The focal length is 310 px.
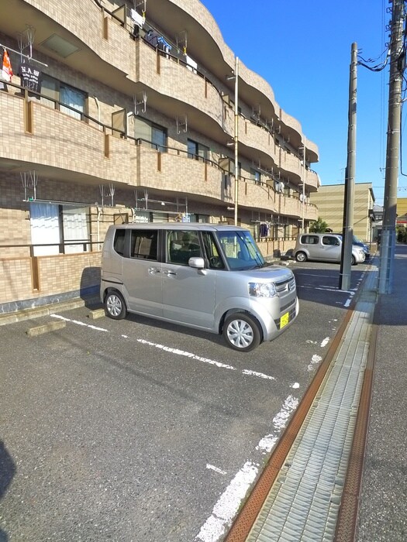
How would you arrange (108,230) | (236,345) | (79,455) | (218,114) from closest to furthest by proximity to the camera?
(79,455) → (236,345) → (108,230) → (218,114)

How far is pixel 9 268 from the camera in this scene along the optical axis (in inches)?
229

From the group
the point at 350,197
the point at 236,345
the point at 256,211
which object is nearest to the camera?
the point at 236,345

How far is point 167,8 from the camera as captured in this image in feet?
29.5

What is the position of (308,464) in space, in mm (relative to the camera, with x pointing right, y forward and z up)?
(785, 2303, -1458)

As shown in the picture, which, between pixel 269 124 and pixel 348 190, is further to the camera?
pixel 269 124

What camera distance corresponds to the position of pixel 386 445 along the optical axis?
2486 millimetres

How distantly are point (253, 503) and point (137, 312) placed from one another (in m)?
3.84

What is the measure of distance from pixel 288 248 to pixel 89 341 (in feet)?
64.3

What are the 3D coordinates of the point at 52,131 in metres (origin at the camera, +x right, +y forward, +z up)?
(-2.92, 5.93, 2.70)

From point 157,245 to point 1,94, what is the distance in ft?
12.0

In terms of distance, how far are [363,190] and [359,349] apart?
165ft

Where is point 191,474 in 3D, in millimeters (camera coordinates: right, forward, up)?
(-82, 2160, -1433)

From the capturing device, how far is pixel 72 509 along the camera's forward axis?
1859 mm

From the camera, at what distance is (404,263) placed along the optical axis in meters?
17.6

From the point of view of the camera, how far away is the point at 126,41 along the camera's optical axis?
774 cm

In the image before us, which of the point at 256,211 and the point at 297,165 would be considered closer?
the point at 256,211

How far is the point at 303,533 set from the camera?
1772 mm

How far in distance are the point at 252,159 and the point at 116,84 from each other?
1019 cm

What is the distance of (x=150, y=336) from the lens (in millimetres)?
4949

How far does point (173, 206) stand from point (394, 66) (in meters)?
7.82

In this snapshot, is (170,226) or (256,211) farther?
(256,211)

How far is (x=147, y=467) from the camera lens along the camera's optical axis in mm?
2215
